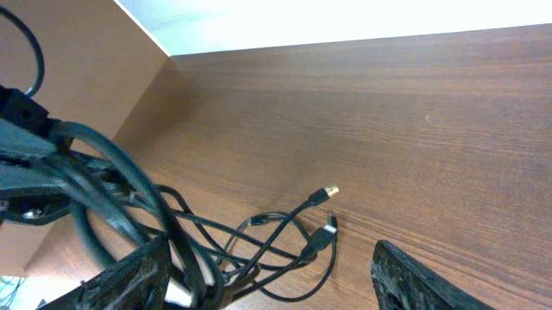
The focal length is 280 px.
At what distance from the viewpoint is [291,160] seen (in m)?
0.542

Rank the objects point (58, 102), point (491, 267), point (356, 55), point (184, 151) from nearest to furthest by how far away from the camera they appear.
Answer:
point (491, 267), point (356, 55), point (184, 151), point (58, 102)

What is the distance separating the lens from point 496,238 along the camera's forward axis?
1.106ft

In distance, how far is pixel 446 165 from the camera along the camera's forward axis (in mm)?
405

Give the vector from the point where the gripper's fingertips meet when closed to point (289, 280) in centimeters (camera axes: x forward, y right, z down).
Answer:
(33.3, 2.4, 16.0)

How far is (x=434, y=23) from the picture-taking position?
519 millimetres

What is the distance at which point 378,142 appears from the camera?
1.560 feet

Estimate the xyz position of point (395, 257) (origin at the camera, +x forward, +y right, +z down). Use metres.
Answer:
(0.080, 0.035, 0.030)

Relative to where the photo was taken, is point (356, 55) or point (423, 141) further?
point (356, 55)

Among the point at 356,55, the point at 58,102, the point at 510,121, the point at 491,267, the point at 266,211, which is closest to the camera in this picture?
the point at 491,267

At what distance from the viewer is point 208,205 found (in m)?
0.585

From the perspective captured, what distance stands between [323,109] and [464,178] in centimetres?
27.4

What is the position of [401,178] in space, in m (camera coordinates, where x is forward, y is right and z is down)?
(0.426, 0.195, 0.038)

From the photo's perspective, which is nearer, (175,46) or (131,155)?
(131,155)

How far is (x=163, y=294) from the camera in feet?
0.284

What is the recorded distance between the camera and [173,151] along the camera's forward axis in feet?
2.411

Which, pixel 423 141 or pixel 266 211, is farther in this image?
pixel 266 211

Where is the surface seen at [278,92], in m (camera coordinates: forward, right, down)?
(0.659, 0.010, -0.144)

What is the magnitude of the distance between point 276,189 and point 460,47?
16.34 inches

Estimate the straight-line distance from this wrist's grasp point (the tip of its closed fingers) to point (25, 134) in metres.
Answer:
0.145

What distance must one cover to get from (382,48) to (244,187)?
403 mm

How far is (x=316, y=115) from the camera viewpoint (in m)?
0.569

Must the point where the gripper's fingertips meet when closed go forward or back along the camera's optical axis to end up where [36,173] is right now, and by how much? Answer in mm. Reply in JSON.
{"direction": "forward", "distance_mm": 44}

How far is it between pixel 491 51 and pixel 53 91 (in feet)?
3.395

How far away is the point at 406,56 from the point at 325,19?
19.6 centimetres

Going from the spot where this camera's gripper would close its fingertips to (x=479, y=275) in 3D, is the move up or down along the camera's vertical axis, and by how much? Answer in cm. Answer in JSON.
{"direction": "down", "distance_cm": 10.9}

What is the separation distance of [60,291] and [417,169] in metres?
0.828
